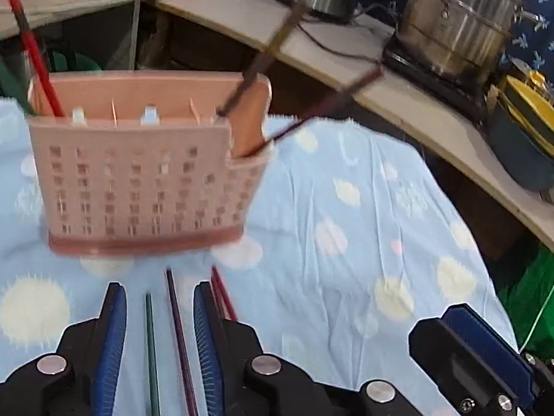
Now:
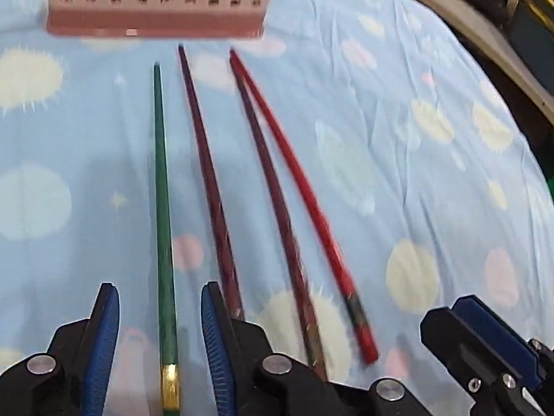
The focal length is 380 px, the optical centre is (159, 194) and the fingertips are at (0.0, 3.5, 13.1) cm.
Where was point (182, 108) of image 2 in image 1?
[169, 337]
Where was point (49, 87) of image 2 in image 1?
[58, 318]
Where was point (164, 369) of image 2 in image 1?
out of view
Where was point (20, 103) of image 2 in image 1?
[37, 337]
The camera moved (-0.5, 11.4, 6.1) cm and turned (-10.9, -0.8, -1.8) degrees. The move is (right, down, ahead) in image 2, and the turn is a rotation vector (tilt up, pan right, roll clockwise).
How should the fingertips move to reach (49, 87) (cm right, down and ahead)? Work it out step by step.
Same point in image 1: (58, 318)
Lens distortion: too large to triangulate
Estimated depth ≈ 23.8 cm
Right of the camera ≈ -7.3 cm
Down from the camera ≈ -7.1 cm
From the fingertips = (right, down, depth) − fingertips = (-7.3, -7.1, 23.8) − (0.0, 3.5, 13.1) = (-7.3, -10.6, 10.7) cm
Would closing now pinch that exact spot? no
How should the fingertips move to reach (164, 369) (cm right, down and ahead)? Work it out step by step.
Same point in image 1: out of view, so can't triangulate
Estimated depth ≈ 15.0 cm
Right of the camera ≈ 0.2 cm
Down from the camera ≈ 7.5 cm
From the fingertips = (right, down, depth) − fingertips = (0.2, 7.5, 15.0) − (0.0, 3.5, 13.1) = (0.2, 4.0, 1.9) cm
Would closing now pinch that exact spot? no
